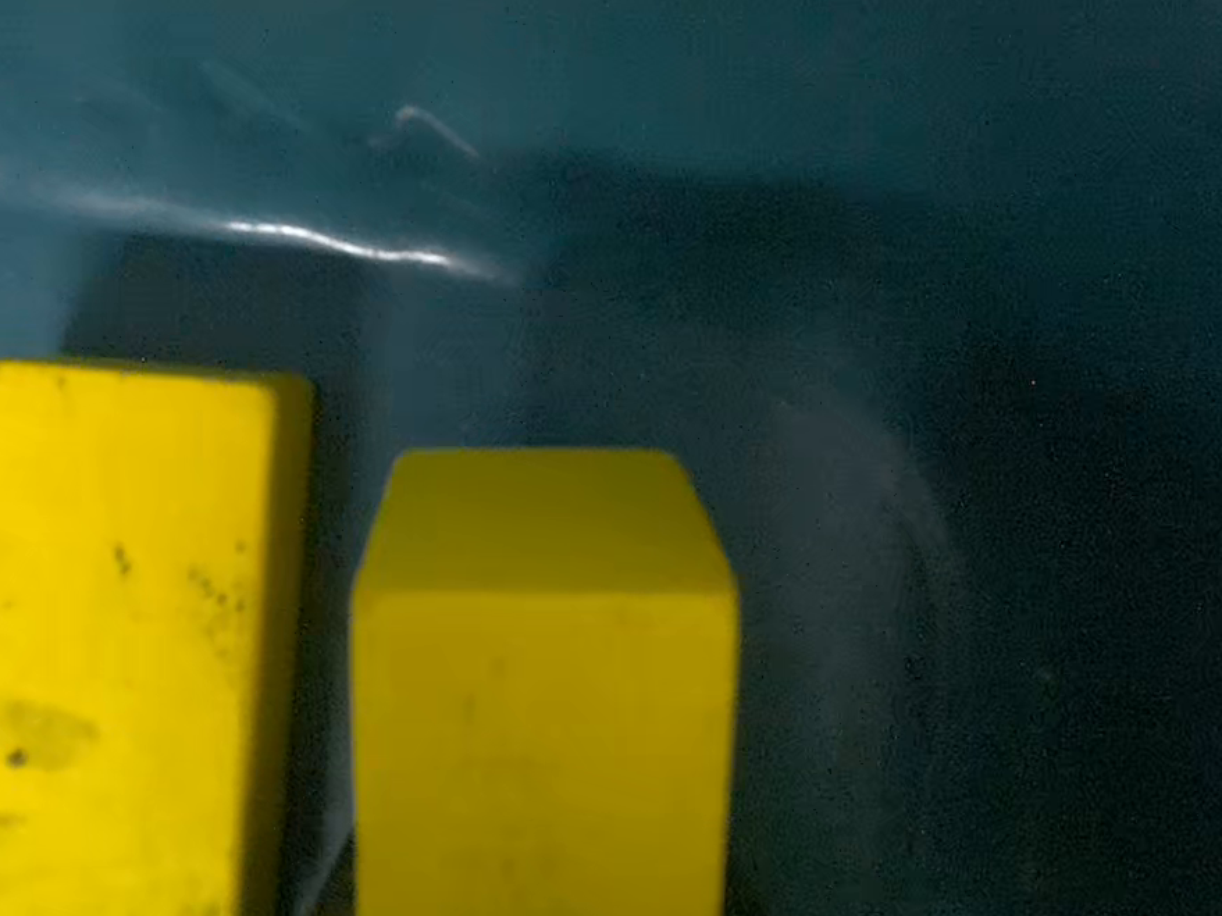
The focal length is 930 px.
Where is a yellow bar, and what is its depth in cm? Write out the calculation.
Pixel: (538, 791)
Edge pixels: (355, 820), (727, 820)
Apparent size = 727 - 355 = 372 px
True size: about 2.6 cm
Distance = focal length * true size / apparent size = 930 * 2.6 / 372 = 6.5 cm
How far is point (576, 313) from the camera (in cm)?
9.9
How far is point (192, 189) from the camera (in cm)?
9.7
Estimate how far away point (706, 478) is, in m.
0.099
